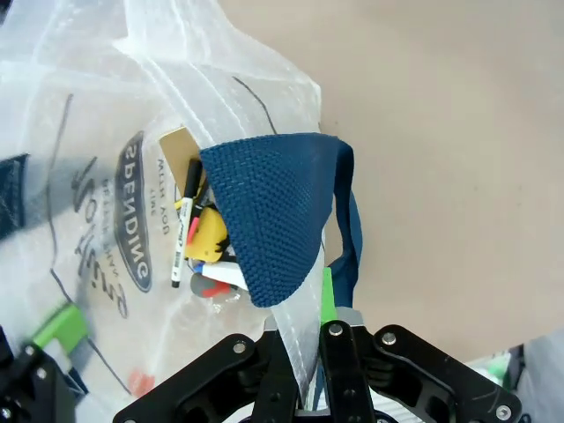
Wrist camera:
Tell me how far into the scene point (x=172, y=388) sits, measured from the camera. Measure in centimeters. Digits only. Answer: 7.8
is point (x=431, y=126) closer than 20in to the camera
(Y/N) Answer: Y
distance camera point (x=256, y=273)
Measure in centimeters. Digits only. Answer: 9.0
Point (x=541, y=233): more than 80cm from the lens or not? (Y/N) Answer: N
